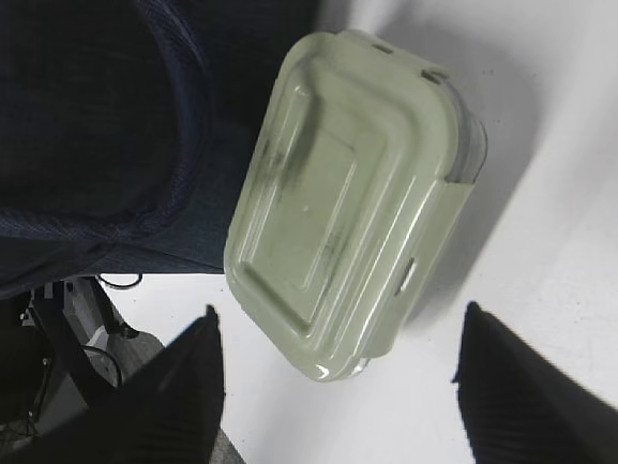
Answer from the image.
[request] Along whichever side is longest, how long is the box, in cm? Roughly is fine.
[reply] 14 centimeters
